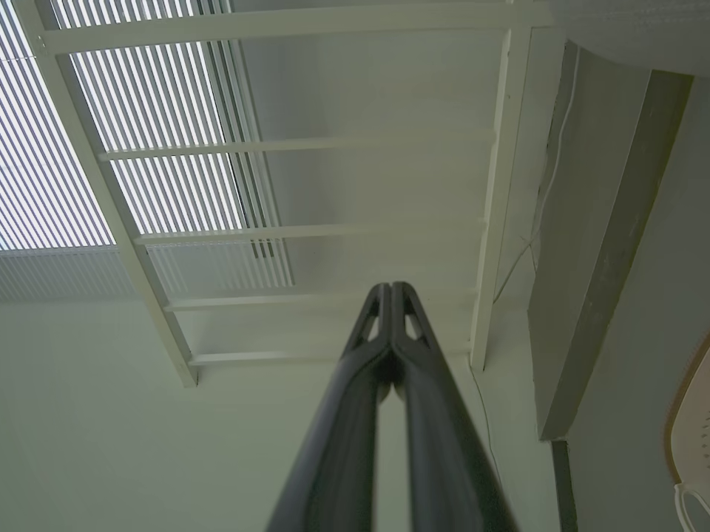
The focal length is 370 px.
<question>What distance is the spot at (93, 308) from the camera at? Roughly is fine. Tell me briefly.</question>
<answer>Depth: 1174 millimeters.</answer>
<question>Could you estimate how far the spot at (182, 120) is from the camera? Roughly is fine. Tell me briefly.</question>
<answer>Estimated at 805 millimeters.</answer>
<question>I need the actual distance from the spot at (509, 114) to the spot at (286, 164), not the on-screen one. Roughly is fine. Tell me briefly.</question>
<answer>~578 millimeters</answer>
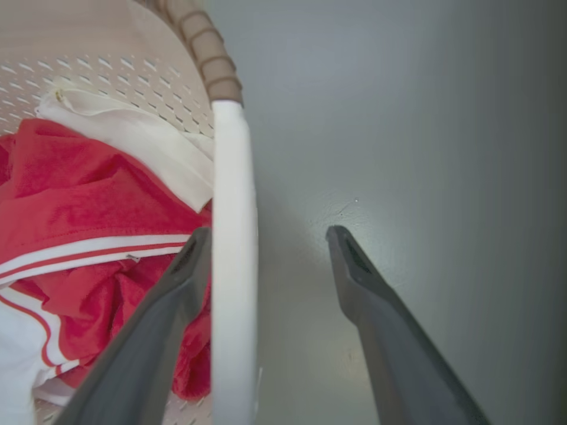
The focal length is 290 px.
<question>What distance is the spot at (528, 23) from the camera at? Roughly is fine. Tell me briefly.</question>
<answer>Depth: 213 millimeters.</answer>
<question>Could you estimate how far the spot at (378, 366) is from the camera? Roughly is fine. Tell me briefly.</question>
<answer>Estimated at 70 millimeters.</answer>
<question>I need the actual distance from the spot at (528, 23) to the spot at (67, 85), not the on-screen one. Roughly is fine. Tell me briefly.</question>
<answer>~311 millimeters</answer>
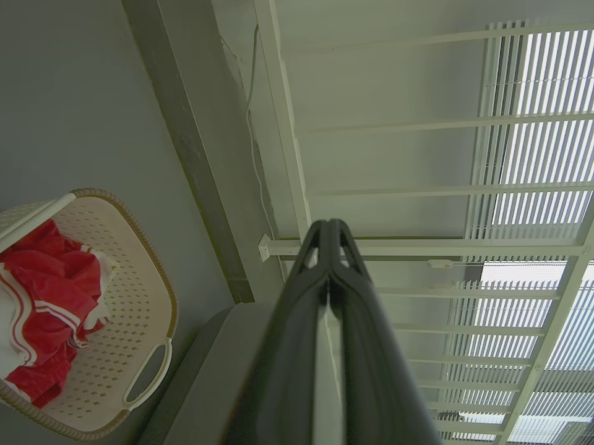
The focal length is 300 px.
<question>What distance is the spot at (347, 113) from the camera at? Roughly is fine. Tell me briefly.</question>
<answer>Depth: 960 millimeters.</answer>
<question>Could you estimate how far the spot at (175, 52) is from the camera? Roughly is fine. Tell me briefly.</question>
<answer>Estimated at 620 millimeters.</answer>
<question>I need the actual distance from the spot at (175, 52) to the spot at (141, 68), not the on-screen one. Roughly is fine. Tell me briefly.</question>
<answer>~78 millimeters</answer>
